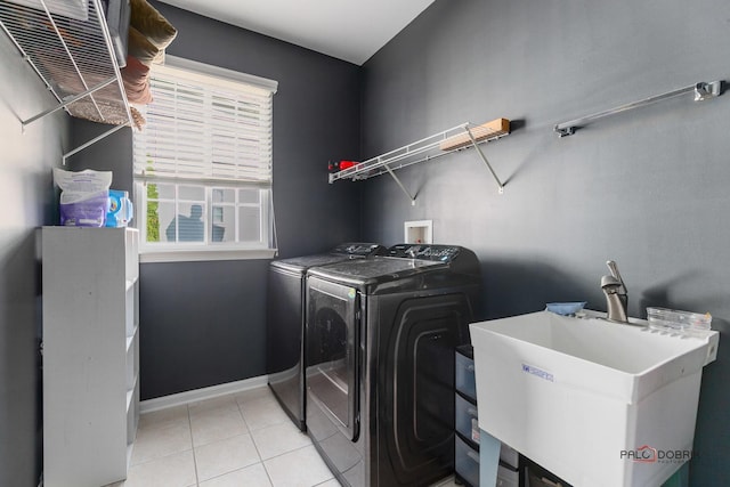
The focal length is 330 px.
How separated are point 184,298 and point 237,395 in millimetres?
860

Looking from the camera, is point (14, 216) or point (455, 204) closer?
point (14, 216)

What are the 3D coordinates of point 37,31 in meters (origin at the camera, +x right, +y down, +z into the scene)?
(-1.14, -0.74, 1.13)

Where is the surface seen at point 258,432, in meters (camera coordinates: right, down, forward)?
(-0.67, 1.19, 2.04)

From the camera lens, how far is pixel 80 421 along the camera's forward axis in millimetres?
1518

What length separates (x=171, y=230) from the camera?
2.45 meters

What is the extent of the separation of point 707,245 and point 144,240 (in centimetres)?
303

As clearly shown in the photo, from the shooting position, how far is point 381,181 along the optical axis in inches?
111

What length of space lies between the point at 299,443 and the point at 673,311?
75.8 inches

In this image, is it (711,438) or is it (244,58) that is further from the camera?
(244,58)

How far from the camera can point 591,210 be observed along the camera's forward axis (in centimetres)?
141

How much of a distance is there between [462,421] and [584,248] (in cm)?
98

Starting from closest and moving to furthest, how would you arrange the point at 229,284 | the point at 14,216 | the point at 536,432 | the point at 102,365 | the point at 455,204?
the point at 536,432 < the point at 14,216 < the point at 102,365 < the point at 455,204 < the point at 229,284

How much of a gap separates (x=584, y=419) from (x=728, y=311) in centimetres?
67

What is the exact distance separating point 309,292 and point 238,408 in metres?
1.17

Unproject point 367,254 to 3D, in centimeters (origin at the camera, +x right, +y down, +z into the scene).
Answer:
(2, 8, 234)

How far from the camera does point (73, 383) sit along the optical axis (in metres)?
1.50

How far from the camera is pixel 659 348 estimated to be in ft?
3.52

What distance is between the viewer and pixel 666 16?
119 cm

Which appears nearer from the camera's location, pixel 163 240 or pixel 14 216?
pixel 14 216

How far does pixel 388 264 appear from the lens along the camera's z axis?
72.6 inches

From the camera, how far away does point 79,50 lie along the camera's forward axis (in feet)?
4.08

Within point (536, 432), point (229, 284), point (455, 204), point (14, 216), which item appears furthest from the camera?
point (229, 284)
